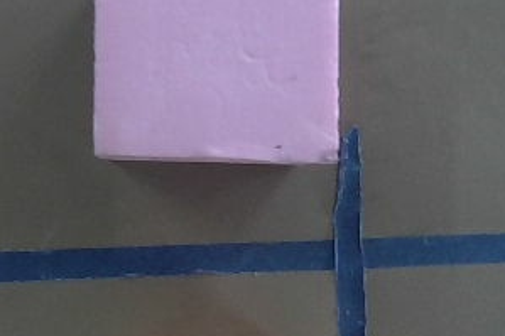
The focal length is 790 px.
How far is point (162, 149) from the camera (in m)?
0.193
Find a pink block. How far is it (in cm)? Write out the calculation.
Position in the image: (215, 26)
Edges: (95, 41), (336, 41)
Span in pixels = 336 − 95 = 241 px
Actual span ≈ 6.0 cm
Distance = focal length × actual span / span in pixels = 790 × 6.0 / 241 = 19.7 cm
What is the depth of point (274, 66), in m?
0.196
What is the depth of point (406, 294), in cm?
25.3
